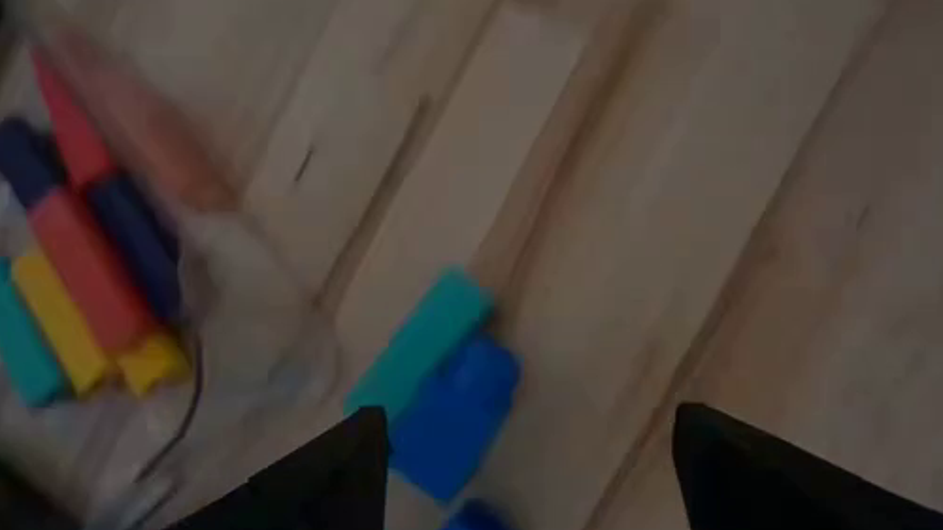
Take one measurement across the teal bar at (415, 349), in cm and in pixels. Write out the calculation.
True span ≈ 2.2 cm
Edge pixels: (395, 333), (436, 366)
Apparent span = sqrt((436 - 395)^2 + (366 - 333)^2) = 53 px
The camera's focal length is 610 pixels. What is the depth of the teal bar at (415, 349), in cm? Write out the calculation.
Depth = focal length * true span / apparent span = 610 * 2.2 / 53 = 25.3 cm
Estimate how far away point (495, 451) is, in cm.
25.1
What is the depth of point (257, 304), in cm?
27.9
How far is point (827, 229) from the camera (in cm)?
22.5
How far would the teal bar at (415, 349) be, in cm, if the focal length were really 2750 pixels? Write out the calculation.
Depth = focal length * true span / apparent span = 2750 * 2.2 / 53 = 114.2 cm
